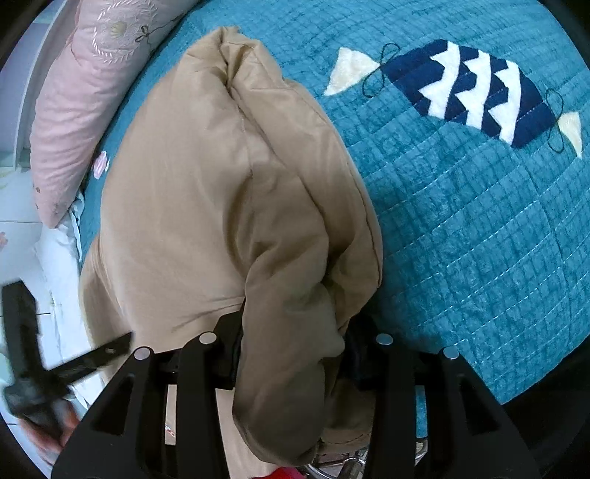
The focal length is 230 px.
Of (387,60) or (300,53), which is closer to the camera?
(387,60)

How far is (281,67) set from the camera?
0.406 feet

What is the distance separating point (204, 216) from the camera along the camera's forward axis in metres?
0.123

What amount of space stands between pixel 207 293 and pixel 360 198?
0.330 feet

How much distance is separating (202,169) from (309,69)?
0.093 m

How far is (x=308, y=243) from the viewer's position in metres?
0.095

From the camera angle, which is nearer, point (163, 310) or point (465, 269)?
point (465, 269)

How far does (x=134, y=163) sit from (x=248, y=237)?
15.0 cm

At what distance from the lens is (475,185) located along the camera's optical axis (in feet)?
0.249

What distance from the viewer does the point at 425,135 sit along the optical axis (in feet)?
0.287

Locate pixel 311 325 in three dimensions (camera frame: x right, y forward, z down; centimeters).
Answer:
(0.6, 8.1, 3.1)

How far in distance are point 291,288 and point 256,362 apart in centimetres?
3.1

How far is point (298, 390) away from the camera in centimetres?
7.0

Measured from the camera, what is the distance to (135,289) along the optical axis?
0.520 feet

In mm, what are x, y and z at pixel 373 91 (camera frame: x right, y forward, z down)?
(42, 97, -81)

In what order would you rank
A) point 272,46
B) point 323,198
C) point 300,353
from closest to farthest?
point 300,353
point 323,198
point 272,46

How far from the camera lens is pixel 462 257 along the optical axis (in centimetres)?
8.1

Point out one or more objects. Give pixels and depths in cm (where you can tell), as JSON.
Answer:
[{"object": "teal quilt", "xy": [479, 228], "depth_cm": 7.6}, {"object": "pink pillow", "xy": [85, 92]}, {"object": "garment", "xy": [229, 206], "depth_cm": 11.1}]
